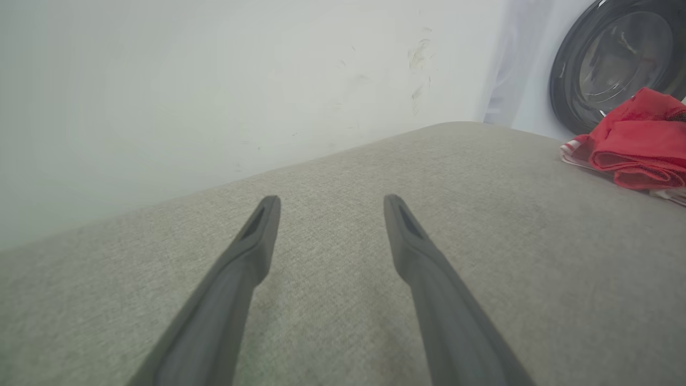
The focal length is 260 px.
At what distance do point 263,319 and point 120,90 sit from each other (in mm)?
326

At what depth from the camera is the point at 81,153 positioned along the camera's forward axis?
292mm

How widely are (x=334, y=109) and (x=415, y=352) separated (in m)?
0.459

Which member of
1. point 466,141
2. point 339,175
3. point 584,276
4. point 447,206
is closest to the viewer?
point 584,276

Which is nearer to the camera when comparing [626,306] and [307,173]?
[626,306]

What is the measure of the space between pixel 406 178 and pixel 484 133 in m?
0.238

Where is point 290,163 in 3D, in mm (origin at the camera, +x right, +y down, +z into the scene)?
(-93, -36, 491)

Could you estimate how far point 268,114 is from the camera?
16.91 inches

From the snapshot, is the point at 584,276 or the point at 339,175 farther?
the point at 339,175

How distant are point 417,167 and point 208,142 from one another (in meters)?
0.294

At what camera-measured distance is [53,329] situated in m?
0.112

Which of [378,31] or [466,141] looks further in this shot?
[378,31]

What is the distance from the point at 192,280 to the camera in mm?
140

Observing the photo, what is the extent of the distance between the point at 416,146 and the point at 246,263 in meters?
0.316

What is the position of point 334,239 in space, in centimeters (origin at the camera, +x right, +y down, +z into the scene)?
(-0.4, 3.7, 17.2)

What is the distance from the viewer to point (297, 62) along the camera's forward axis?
0.429 m

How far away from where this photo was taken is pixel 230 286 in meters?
0.064

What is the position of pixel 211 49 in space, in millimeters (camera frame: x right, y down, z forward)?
(-168, -174, 342)

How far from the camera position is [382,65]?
21.78 inches

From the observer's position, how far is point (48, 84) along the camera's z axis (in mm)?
254

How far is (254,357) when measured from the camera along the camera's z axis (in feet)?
0.346

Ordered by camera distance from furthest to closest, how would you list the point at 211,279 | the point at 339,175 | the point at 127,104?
the point at 127,104 > the point at 339,175 > the point at 211,279

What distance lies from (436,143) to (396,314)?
0.288m
